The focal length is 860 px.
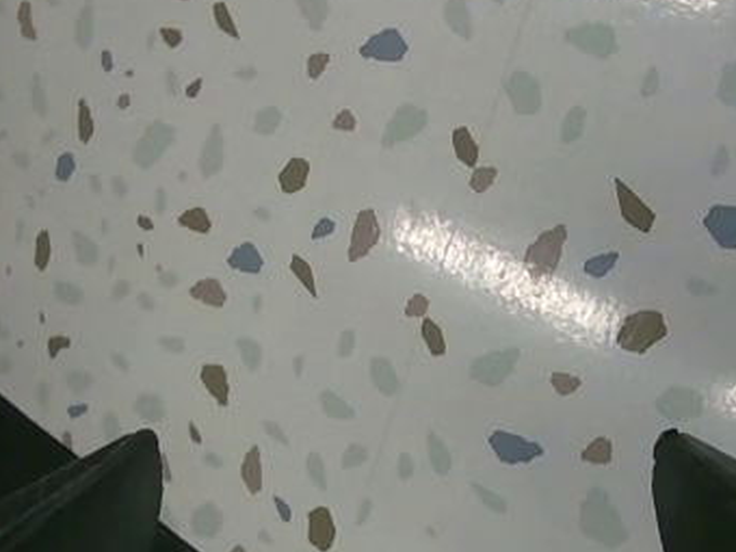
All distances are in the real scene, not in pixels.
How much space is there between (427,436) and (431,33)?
0.14m

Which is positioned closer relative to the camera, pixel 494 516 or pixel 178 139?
pixel 494 516

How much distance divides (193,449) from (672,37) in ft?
0.84

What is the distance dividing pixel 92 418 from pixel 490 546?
22.0 cm

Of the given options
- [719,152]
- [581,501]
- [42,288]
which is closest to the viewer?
[719,152]

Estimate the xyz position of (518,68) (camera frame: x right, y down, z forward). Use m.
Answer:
(0.048, -0.066, 0.275)

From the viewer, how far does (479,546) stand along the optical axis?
0.971 ft

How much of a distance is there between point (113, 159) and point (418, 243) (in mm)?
165

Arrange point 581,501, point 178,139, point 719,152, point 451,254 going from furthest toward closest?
1. point 178,139
2. point 451,254
3. point 581,501
4. point 719,152

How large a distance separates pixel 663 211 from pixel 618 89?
0.04 m

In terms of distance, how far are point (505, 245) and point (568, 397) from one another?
0.05m

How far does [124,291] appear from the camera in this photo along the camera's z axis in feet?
1.30

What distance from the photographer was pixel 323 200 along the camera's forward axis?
1.065 feet

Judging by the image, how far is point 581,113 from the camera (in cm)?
26.4

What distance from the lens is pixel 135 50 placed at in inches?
14.88

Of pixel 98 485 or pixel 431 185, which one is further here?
pixel 431 185

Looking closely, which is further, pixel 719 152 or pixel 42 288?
pixel 42 288

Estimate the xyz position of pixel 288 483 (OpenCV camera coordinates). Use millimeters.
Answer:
(-32, 86, 347)

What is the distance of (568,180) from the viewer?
26.8 centimetres

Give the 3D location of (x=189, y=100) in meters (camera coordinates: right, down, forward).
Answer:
(-0.073, -0.072, 0.362)

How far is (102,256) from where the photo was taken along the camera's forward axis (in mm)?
403

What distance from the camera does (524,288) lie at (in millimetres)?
279

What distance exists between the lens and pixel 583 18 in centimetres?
26.1
